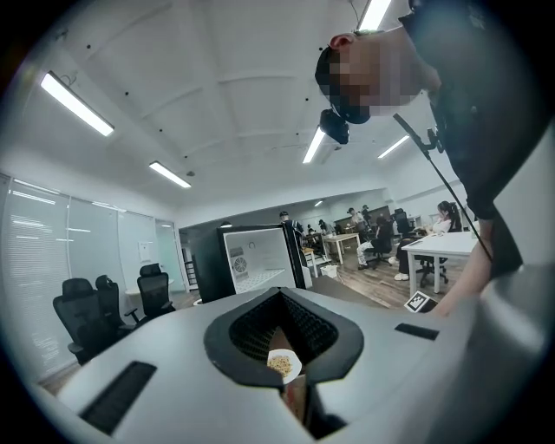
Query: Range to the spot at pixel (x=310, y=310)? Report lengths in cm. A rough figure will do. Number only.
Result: 7
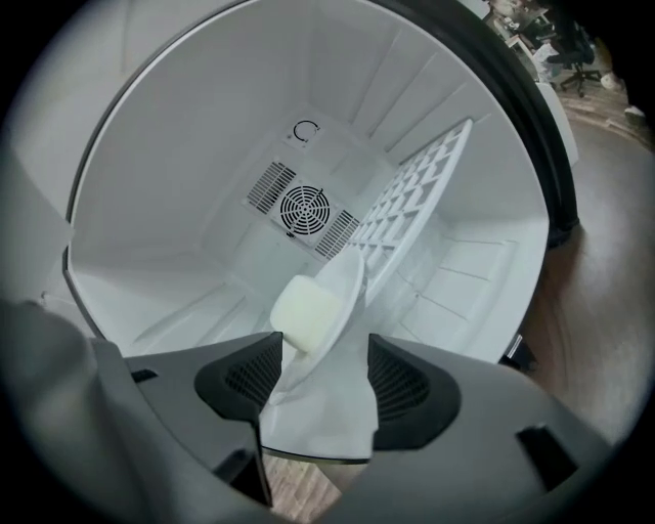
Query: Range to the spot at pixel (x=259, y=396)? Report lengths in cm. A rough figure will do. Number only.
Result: 6
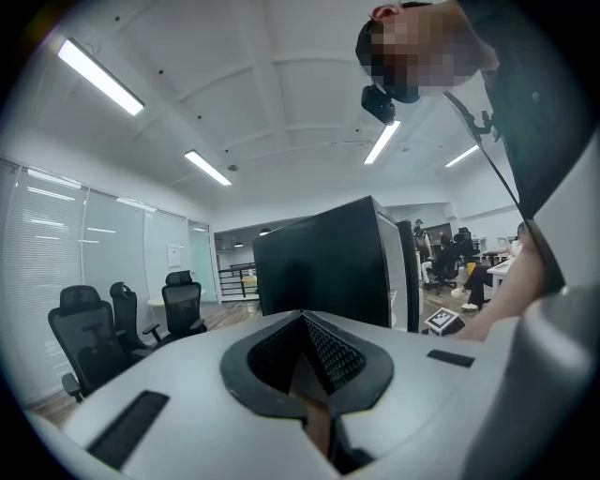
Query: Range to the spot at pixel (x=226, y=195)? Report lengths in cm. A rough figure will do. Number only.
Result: 383
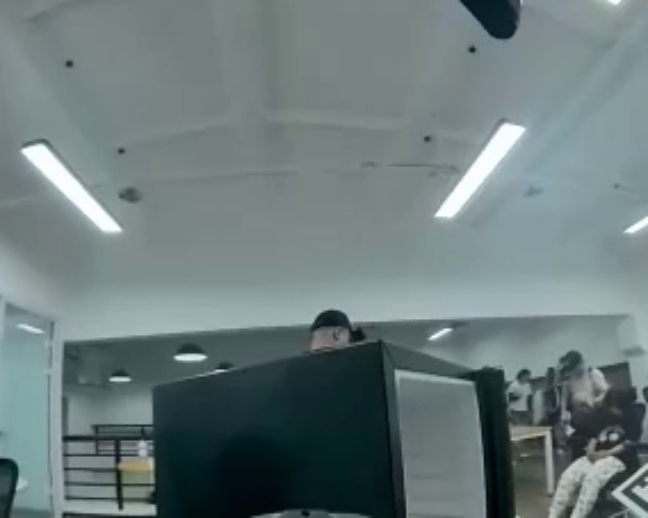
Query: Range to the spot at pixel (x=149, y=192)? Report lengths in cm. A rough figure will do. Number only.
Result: 375
